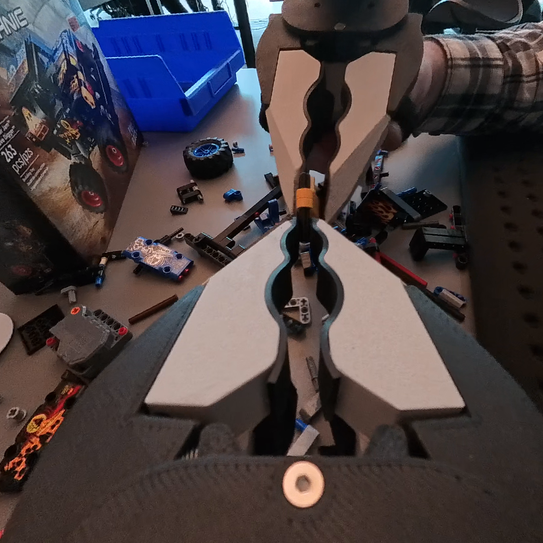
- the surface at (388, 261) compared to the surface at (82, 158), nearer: The surface at (388, 261)
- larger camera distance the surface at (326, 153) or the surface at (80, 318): The surface at (80, 318)
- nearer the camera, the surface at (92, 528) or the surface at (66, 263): The surface at (92, 528)
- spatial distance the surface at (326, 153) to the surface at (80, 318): 20.9 centimetres
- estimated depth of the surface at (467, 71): 25.3 centimetres
